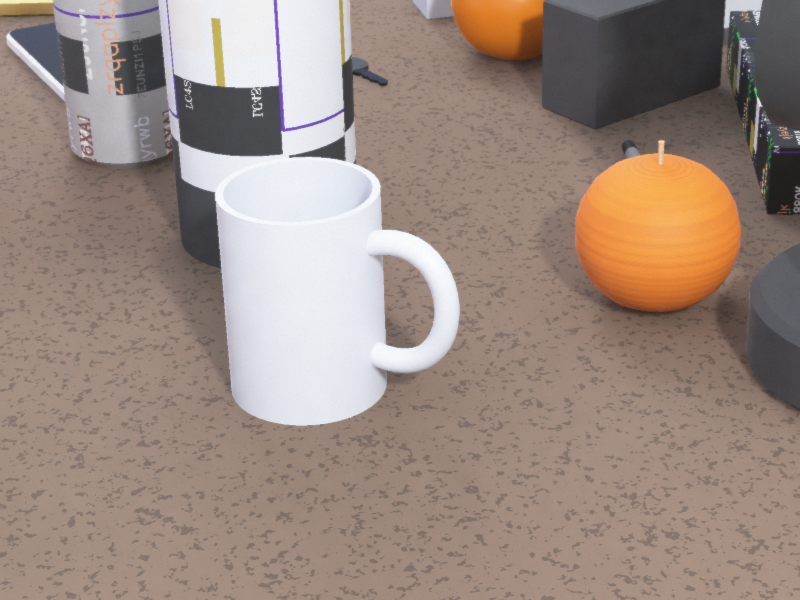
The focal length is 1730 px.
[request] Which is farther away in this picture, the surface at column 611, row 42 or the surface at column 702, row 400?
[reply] the surface at column 611, row 42
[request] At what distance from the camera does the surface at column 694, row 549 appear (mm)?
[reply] 619 millimeters
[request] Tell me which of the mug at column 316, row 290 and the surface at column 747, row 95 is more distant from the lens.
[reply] the surface at column 747, row 95
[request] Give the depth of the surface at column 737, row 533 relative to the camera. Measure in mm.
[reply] 627 millimeters
